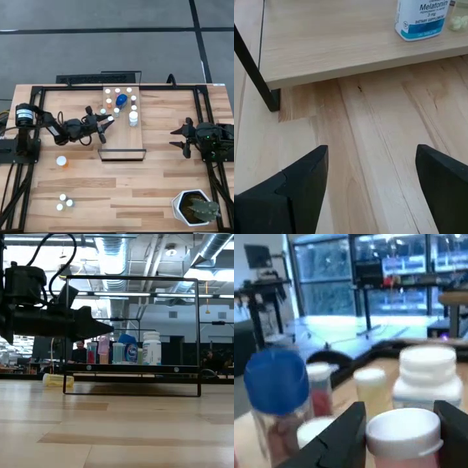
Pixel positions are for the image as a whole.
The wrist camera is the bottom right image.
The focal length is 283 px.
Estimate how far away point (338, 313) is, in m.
4.70
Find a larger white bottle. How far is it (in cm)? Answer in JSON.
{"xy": [428, 378], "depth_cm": 18.8}
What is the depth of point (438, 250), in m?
3.65
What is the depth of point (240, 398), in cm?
253.3
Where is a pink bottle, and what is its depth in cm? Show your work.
Pixel: (405, 463)
Opposite edges: (375, 466), (437, 463)
Size in the image = sqrt((437 - 375)**2 + (466 - 463)**2) = 62 px
Actual size ~ 2.2 cm
Depth = focal length * actual size / size in the image = 283 * 2.2 / 62 = 10.0 cm
